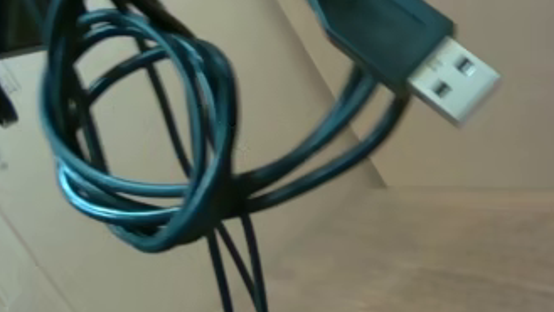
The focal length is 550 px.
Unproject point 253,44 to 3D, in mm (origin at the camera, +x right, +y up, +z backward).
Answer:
(-47, 210, -1052)

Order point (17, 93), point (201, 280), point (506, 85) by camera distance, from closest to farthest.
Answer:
point (506, 85) → point (17, 93) → point (201, 280)

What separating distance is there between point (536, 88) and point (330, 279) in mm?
392

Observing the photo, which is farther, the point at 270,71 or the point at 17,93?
the point at 270,71

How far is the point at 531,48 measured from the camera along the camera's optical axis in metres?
0.602

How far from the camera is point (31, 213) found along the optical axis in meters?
0.909

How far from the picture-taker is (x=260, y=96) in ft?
3.451

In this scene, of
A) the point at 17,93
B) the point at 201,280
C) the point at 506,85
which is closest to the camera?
the point at 506,85

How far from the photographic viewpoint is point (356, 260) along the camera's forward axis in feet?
2.747

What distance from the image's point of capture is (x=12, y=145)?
0.905m

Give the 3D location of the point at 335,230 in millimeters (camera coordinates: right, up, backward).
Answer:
(108, -139, -1019)

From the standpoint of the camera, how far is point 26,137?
2.995 feet

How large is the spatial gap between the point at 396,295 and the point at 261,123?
1.568 feet

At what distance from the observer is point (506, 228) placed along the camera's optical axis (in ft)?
2.200

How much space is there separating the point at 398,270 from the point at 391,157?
29.9cm

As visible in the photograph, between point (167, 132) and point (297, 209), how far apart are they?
0.950 ft

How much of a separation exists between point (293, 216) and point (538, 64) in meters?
0.561

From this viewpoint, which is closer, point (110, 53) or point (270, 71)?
point (110, 53)

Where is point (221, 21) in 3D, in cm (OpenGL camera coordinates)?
(-10.6, 25.1, -103.6)

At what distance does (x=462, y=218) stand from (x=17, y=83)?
0.742m

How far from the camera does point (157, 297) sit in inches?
38.40

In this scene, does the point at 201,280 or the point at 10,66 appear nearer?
the point at 10,66

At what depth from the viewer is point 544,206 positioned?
0.664m
